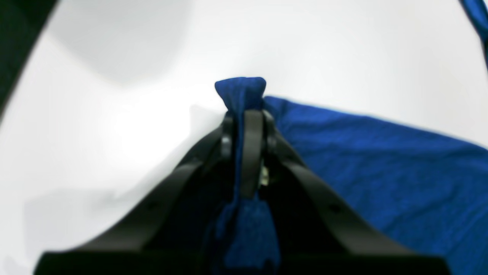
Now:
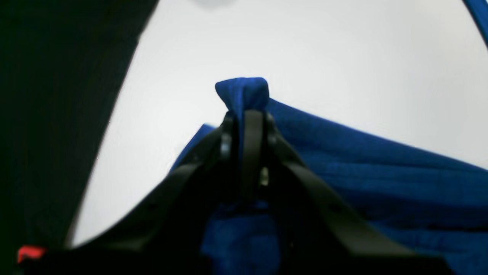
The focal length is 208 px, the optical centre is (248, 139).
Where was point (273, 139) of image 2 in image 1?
on the gripper
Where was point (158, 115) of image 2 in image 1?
out of view
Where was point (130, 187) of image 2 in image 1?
out of view
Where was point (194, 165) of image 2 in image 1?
on the gripper
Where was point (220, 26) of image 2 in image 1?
[133, 125]
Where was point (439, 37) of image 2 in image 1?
[448, 129]
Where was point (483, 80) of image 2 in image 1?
out of view
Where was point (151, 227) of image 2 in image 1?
on the gripper
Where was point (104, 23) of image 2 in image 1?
out of view
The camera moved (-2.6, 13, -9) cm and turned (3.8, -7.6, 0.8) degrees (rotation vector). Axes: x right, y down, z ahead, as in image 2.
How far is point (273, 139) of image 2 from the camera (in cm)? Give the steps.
Same point in image 1: it moves with the camera, so can't triangulate
Depth ≈ 9.8 cm
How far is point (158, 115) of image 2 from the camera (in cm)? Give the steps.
Same point in image 1: out of view, so can't triangulate
Depth ≈ 20.2 cm
